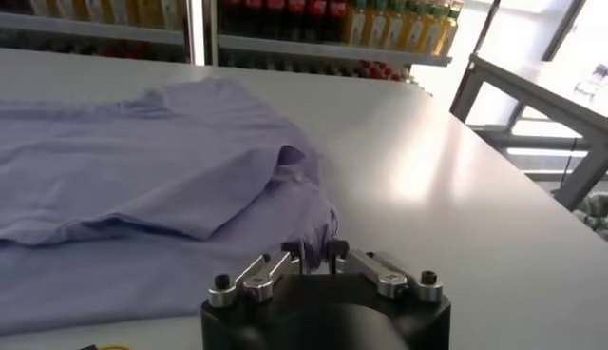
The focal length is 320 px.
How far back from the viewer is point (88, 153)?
32.3 cm

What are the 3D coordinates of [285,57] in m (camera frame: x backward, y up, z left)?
(-1.310, 0.504, 0.093)

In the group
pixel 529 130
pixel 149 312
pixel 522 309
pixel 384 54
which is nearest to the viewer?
pixel 149 312

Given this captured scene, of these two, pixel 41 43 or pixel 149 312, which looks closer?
pixel 149 312

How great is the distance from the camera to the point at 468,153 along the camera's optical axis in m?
0.46

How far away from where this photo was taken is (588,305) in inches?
10.55

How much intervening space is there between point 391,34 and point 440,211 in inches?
38.16

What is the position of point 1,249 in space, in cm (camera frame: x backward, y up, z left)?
(-24.8, -5.6, 24.2)

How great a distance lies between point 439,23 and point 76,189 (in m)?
1.22

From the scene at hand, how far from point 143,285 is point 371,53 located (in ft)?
3.63

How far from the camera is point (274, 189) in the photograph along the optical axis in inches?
11.84

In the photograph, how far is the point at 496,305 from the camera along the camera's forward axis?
0.26 meters

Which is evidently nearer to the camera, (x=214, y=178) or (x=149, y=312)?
(x=149, y=312)

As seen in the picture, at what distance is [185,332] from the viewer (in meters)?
0.21

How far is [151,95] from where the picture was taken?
1.466 ft

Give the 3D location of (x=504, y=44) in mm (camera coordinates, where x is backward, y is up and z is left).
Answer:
(-1871, 804, -1181)

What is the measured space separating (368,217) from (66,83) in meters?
0.47

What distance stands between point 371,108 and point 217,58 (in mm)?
687

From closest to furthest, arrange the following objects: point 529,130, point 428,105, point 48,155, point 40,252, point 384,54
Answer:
1. point 40,252
2. point 48,155
3. point 428,105
4. point 384,54
5. point 529,130

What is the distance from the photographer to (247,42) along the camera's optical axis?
40.84 inches

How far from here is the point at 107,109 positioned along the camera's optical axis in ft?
1.32

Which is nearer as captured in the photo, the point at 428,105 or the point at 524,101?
the point at 428,105

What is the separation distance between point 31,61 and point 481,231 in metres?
0.68
